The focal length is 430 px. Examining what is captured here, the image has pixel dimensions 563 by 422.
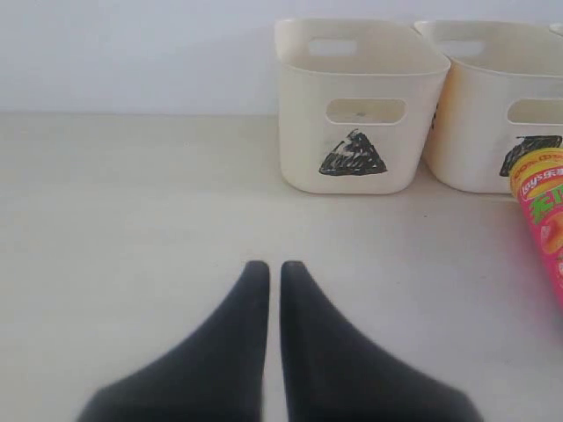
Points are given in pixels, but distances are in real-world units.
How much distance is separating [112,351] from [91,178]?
0.818 feet

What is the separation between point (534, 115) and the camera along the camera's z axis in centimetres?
45.5

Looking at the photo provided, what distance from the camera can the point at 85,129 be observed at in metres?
0.60

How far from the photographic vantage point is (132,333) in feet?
1.04

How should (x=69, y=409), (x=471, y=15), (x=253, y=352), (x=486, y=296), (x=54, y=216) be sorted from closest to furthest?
(x=253, y=352)
(x=69, y=409)
(x=486, y=296)
(x=54, y=216)
(x=471, y=15)

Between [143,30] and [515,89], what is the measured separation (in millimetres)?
456

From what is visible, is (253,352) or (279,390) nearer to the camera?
(253,352)

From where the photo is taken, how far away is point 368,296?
0.35m

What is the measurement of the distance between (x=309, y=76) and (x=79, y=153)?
0.32m

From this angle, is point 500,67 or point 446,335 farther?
point 500,67

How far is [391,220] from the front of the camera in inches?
17.32

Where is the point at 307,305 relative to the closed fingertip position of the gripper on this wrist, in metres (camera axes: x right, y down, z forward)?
(0.004, -0.009, -0.032)

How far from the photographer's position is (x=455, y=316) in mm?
337

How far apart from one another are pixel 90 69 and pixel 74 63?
0.02 meters

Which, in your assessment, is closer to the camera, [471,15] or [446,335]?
[446,335]

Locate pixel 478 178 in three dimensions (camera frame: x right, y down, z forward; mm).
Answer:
(217, -15, 478)

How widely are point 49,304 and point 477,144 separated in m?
0.43

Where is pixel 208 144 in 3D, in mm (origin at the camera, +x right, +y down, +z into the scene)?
(-95, -62, 575)

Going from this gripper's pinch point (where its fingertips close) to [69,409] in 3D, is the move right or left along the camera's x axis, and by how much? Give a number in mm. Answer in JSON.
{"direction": "left", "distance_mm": 131}

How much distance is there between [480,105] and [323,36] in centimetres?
25.0

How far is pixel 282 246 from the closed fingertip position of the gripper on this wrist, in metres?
0.28

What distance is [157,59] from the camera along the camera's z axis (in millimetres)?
609

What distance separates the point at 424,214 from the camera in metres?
0.45

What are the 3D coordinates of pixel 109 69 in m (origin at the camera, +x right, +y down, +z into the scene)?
(-0.239, -0.172, 0.612)

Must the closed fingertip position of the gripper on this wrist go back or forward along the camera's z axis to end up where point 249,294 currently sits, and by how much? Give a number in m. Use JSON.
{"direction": "back", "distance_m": 0.026}

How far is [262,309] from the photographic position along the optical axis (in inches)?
3.51

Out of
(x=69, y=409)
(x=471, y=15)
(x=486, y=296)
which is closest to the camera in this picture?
(x=69, y=409)
